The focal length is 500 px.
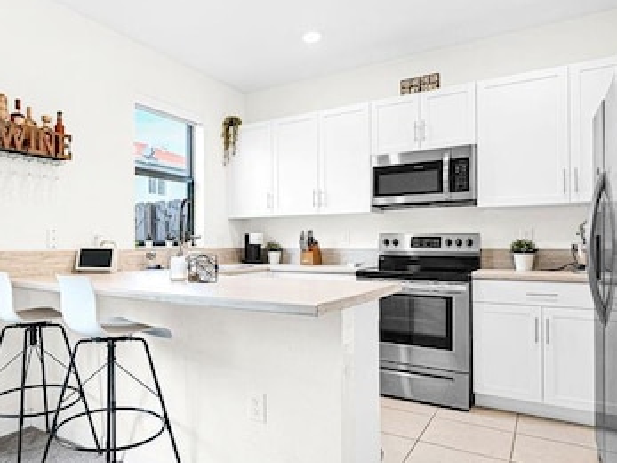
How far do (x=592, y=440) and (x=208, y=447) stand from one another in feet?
7.42

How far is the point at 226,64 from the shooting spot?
4.39m

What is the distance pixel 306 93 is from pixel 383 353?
2560mm

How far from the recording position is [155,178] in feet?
13.6

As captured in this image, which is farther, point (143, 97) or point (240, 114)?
point (240, 114)

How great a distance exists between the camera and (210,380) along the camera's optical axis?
2.11m

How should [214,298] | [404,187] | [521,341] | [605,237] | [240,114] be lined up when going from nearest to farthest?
[214,298] → [605,237] → [521,341] → [404,187] → [240,114]

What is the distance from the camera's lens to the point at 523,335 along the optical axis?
3.51 meters

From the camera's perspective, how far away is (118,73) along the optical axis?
3.52 m

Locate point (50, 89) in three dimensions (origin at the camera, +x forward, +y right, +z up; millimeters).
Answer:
(2965, -1658, 912)

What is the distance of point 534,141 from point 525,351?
1.46 meters

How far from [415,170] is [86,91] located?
2577 millimetres

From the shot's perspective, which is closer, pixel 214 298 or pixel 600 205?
pixel 214 298

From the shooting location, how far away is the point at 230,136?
16.0ft

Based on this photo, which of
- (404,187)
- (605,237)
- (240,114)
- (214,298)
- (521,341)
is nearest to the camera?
(214,298)

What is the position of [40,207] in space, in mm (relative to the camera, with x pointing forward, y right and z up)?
(2861, -1684, 153)

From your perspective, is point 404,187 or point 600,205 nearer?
point 600,205

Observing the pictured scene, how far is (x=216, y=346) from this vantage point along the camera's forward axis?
82.7 inches

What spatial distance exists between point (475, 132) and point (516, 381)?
70.5 inches

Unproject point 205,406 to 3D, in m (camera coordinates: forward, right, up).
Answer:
(2.13, -0.46, -0.78)

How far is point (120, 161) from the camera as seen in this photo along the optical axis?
11.5 ft

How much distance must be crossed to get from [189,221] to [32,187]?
1.80 metres

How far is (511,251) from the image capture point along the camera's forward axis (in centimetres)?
413
